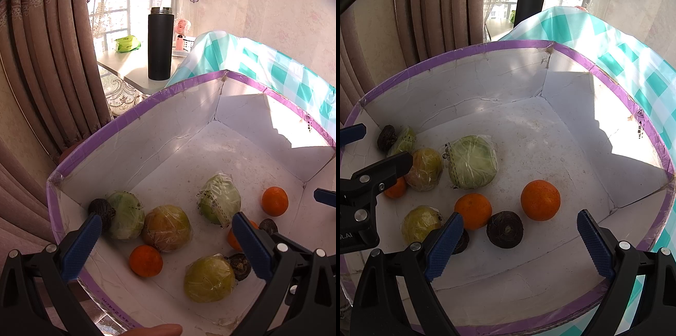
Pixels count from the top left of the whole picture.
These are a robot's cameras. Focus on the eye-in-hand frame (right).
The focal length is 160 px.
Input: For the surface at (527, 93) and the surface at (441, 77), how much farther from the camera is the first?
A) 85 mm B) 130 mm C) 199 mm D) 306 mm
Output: A) 85 mm
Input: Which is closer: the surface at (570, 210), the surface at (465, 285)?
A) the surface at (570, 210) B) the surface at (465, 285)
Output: B) the surface at (465, 285)
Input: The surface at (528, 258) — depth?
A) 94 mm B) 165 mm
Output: B) 165 mm
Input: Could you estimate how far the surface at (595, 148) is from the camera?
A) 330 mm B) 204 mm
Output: B) 204 mm
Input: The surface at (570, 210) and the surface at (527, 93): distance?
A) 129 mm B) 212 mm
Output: B) 212 mm
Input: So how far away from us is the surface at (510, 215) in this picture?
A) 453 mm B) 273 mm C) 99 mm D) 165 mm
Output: D) 165 mm
